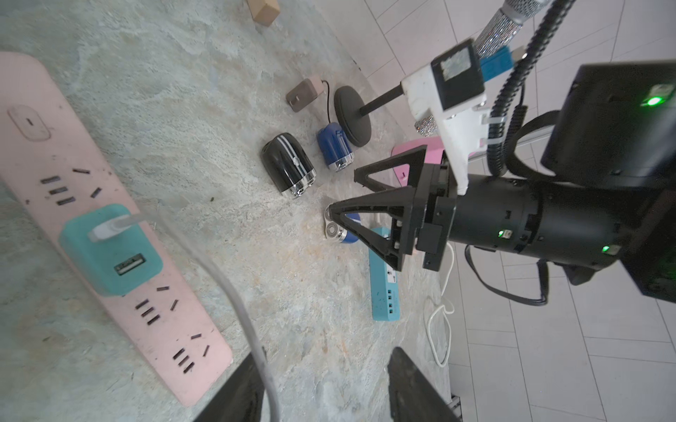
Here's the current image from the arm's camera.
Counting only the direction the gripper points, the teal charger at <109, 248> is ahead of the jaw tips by 37 mm.
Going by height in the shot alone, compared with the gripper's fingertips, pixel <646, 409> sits lower.
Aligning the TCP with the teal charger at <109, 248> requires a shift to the left.
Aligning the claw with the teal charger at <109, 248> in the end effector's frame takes 109 mm left and 24 mm up.
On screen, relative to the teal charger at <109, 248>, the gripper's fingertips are lower.
